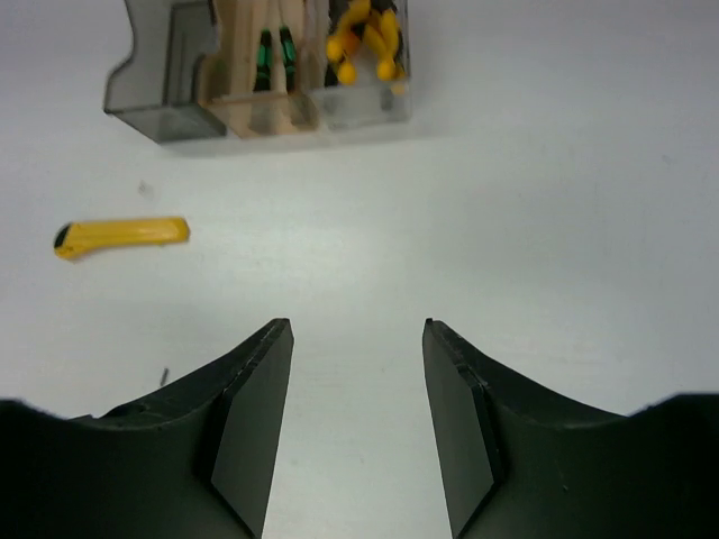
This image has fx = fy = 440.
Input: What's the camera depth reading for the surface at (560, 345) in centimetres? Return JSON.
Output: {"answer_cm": 32.0}
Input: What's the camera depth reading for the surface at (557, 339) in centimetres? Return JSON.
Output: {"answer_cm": 32.1}
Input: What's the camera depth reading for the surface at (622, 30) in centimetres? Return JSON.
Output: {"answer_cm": 35.3}
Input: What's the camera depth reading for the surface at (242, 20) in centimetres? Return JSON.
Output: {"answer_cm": 42.1}
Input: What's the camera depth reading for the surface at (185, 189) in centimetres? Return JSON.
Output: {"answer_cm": 40.0}
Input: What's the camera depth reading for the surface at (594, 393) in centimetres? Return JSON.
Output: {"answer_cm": 31.0}
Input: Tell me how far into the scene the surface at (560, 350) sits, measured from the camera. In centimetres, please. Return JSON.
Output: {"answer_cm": 32.0}
